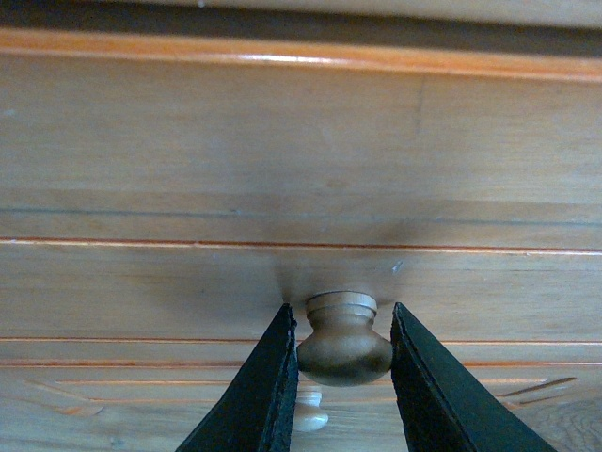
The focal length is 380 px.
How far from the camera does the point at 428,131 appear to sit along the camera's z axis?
5.4cm

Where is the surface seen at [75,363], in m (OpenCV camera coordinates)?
(-0.088, 0.052, 0.145)

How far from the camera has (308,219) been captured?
0.213ft

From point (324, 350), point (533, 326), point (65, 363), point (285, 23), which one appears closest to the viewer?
point (285, 23)

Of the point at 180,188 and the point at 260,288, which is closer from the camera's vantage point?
the point at 180,188

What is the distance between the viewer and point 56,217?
62 mm

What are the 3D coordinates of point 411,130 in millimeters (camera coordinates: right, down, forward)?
(16, -14, 54)

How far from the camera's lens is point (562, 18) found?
0.148ft

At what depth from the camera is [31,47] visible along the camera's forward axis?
0.045 meters

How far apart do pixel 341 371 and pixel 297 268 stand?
1.03 inches

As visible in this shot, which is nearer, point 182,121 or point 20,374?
point 182,121

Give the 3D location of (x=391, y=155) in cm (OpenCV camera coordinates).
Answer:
(1.3, -1.1, 5.6)

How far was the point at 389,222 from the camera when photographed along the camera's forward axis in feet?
0.215

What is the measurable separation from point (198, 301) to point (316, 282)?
30 mm

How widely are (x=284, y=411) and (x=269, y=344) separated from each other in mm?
15

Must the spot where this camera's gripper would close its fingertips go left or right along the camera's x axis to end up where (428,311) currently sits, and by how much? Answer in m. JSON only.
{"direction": "right", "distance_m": 0.026}

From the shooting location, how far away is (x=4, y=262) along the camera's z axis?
0.071m

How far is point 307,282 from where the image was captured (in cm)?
8.5

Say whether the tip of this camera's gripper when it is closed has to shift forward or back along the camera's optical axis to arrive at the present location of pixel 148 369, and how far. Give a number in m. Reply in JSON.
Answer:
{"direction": "forward", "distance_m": 0.053}

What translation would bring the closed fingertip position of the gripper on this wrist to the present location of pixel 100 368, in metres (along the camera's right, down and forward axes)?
(-0.090, 0.034, 0.051)

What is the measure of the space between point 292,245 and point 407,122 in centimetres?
3.1

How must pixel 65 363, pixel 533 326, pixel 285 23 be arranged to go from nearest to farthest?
pixel 285 23
pixel 533 326
pixel 65 363

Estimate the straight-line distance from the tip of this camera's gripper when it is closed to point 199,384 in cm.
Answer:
10.8

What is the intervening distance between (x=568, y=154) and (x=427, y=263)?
0.032 meters

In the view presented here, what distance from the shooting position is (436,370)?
0.071m

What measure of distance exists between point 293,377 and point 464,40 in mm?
71

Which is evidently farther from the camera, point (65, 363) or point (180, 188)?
point (65, 363)
